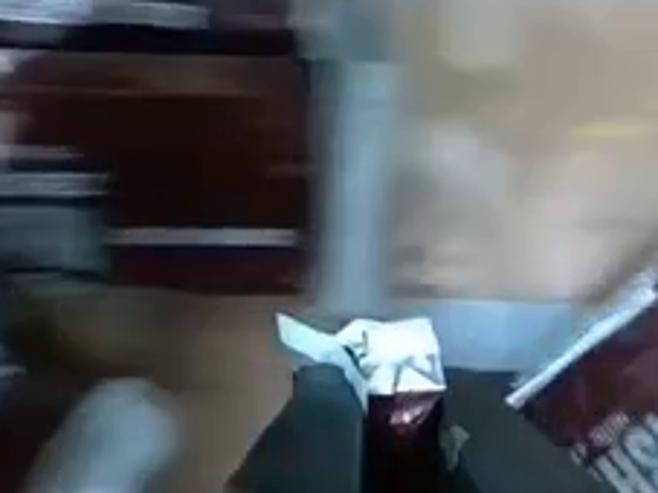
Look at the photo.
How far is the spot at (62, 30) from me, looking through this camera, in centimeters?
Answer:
Roughly 10.9 cm.
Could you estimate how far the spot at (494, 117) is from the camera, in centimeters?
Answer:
12.6 cm from the camera.
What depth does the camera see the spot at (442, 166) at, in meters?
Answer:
0.126 m or so.
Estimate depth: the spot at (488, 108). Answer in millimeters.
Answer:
Maybe 126 mm.
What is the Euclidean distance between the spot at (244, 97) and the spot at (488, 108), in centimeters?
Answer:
3.4 cm
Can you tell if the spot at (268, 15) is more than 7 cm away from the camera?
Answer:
Yep
